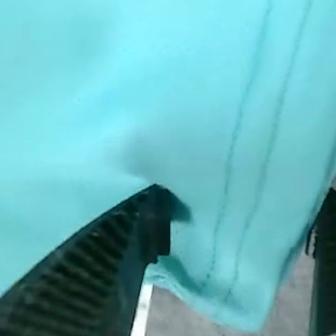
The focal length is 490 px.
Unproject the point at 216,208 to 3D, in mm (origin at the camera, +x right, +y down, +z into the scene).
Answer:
(13, 11, 131)

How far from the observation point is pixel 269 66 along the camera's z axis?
4.30 inches

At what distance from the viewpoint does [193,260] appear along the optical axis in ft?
0.464

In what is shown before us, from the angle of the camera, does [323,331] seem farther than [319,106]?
No

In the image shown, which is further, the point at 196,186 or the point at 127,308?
the point at 196,186

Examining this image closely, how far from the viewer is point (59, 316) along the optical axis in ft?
0.296

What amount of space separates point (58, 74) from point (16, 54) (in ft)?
0.036

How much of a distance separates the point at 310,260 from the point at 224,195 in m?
0.033

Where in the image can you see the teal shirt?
[54, 67]

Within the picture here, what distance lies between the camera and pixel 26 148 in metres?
0.134

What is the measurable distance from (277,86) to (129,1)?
39 mm

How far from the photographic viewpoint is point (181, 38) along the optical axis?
4.40 inches

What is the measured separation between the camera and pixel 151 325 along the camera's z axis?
164 mm

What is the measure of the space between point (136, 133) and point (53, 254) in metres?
0.037

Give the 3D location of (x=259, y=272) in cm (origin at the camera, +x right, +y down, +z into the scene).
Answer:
(2.5, 2.9, 13.7)

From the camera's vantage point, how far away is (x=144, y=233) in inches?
4.71

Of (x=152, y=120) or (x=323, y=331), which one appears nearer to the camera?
(x=323, y=331)

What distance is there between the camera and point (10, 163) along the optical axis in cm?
13.8
